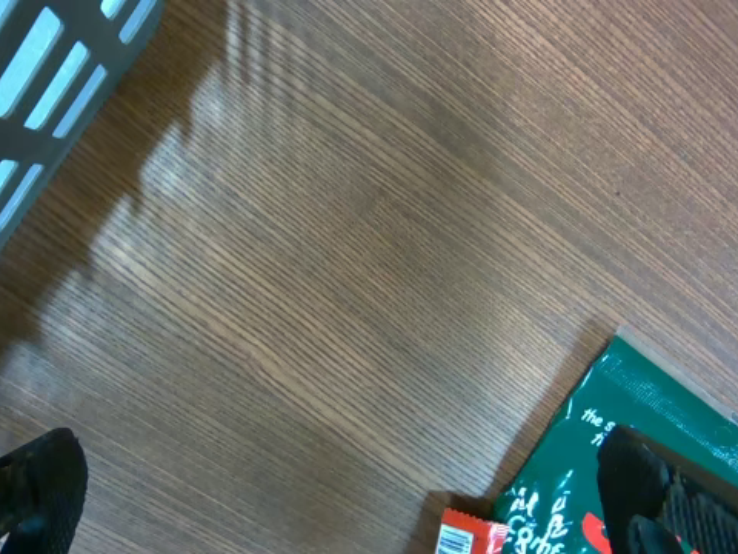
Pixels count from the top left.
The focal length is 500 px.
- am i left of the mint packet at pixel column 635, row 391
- yes
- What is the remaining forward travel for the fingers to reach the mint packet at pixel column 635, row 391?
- It's 5.1 inches.
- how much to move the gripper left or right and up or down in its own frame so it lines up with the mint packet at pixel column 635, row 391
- It's 5.8 inches to the right and 3.5 inches down.
